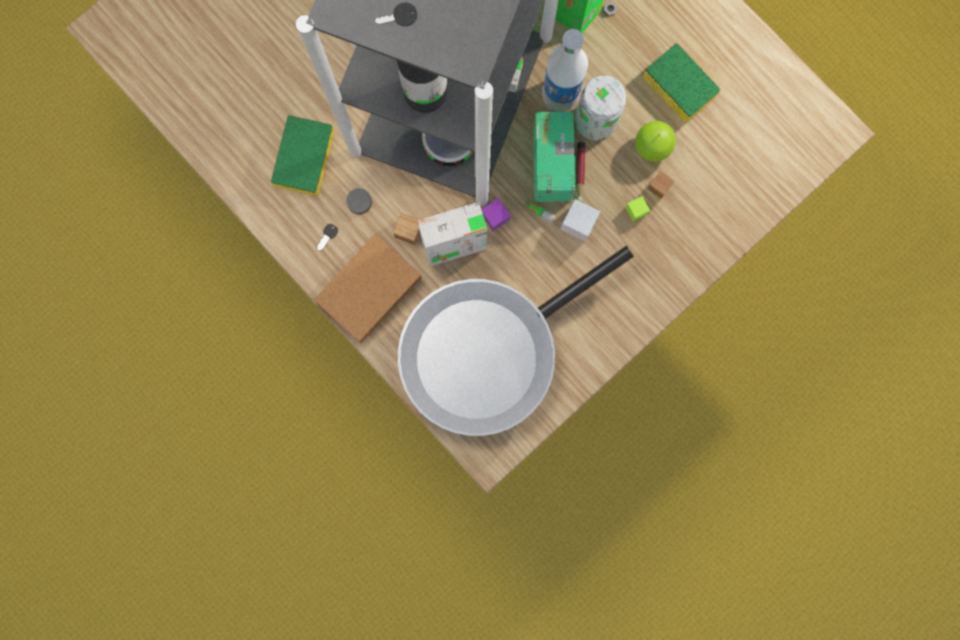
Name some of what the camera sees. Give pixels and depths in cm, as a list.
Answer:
- cube (495,214): 170.2 cm
- sponge (681,82): 172.8 cm

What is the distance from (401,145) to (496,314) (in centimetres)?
31.2

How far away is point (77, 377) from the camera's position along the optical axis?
8.012 feet

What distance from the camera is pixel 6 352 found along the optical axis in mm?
2449

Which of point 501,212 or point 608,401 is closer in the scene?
point 501,212

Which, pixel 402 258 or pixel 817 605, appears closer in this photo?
pixel 402 258

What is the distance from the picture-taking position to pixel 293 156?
1717 mm

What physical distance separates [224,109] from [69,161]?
919 millimetres

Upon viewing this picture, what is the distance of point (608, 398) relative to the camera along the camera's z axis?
2439 millimetres

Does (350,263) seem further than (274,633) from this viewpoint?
No

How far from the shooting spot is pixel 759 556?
2.396 meters

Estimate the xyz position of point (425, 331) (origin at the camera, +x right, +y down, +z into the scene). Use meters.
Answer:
(-0.086, 0.018, 1.708)

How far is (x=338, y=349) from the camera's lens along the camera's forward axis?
245.2 cm

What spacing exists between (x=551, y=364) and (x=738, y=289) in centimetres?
94.9

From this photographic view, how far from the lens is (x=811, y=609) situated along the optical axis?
7.815ft

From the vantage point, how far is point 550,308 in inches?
65.72

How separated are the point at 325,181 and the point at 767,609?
1.383 meters

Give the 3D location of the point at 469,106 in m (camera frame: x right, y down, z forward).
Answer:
(-0.014, -0.292, 1.485)
